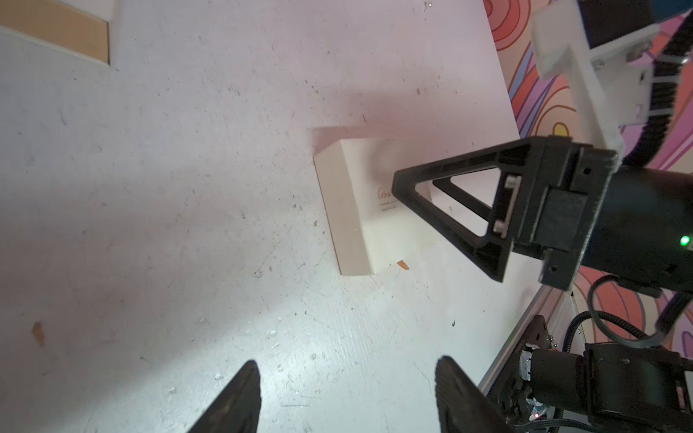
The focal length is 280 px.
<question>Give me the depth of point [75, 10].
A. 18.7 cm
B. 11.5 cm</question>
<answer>B</answer>
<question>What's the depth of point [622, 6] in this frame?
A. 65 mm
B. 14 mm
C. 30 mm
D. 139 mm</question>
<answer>D</answer>
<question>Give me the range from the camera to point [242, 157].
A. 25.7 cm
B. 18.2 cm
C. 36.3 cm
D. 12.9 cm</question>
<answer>B</answer>
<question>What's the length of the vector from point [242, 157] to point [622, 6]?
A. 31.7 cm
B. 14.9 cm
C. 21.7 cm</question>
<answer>C</answer>
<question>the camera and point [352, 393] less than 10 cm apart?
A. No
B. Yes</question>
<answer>A</answer>
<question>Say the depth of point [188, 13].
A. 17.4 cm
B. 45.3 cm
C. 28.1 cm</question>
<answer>A</answer>
